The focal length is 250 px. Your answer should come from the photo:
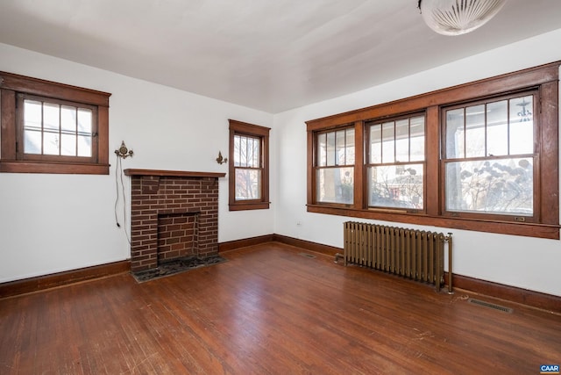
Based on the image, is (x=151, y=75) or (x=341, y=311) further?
(x=151, y=75)

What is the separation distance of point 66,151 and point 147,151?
3.25 feet

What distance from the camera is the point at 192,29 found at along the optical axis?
2615mm

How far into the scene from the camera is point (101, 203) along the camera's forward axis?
360 centimetres

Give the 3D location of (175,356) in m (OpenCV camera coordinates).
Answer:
(-0.81, 1.31, 1.96)

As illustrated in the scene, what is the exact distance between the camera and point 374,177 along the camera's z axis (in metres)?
4.24

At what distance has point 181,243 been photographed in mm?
4465

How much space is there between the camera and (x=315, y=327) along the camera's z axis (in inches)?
93.9

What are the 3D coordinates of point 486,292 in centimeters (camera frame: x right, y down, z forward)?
(247, 126, 303)

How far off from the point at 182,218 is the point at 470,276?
4.34 m

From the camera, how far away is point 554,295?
2.65 metres

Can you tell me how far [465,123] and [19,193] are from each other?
221 inches

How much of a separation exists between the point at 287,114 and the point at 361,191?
2.46 metres

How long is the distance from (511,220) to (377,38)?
258 cm

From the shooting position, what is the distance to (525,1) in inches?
86.7

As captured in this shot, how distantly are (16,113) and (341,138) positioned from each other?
4.62 meters

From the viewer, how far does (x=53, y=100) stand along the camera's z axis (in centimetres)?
329

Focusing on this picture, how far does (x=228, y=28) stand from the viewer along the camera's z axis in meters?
2.60

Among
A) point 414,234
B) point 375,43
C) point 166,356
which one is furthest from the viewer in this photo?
point 414,234

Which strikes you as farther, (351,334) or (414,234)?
(414,234)

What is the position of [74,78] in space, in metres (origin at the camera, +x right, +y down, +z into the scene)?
(-2.76, -1.45, 3.40)

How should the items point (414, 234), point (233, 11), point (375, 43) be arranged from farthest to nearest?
point (414, 234) > point (375, 43) > point (233, 11)

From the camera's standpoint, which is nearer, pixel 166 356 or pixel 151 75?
pixel 166 356
